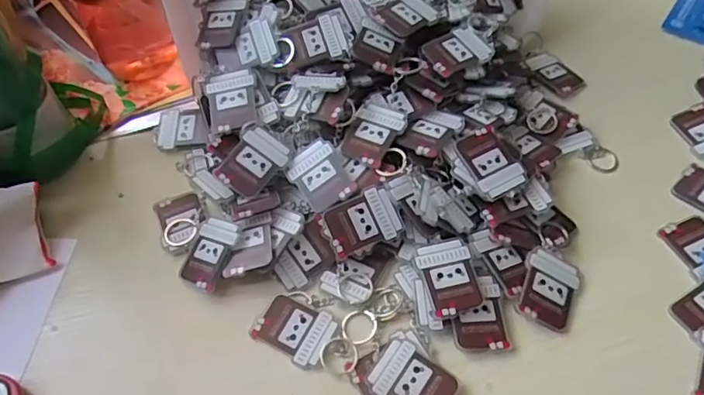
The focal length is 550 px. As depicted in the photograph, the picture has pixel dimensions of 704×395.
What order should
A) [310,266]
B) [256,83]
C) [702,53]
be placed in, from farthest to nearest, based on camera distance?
[702,53] → [256,83] → [310,266]

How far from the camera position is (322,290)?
1.293 feet

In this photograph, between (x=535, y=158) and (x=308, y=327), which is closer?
(x=308, y=327)

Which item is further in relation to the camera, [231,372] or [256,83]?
[256,83]

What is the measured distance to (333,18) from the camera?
1.517 feet

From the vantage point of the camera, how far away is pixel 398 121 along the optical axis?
1.420ft

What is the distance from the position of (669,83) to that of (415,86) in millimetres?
252

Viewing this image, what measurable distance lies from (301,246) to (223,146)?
4.03 inches

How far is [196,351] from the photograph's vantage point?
0.375 meters

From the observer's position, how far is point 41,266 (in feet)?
1.379

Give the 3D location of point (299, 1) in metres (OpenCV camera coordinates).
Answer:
(-0.046, -0.170, 0.481)

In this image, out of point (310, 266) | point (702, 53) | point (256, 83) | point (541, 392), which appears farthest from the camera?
point (702, 53)

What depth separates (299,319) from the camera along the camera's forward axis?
38.1 cm

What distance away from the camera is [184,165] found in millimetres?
479

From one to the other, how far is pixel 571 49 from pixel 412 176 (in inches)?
10.88

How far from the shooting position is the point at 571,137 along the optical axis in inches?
18.33

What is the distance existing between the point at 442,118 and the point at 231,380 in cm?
25.0

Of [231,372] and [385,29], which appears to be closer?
[231,372]

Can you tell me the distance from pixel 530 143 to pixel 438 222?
0.123 metres

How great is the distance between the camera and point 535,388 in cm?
35.2

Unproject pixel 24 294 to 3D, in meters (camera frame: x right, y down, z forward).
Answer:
(-0.248, 0.074, 0.419)

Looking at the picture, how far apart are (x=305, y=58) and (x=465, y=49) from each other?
13.4 cm

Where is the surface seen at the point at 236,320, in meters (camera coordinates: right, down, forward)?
(-0.081, 0.085, 0.385)
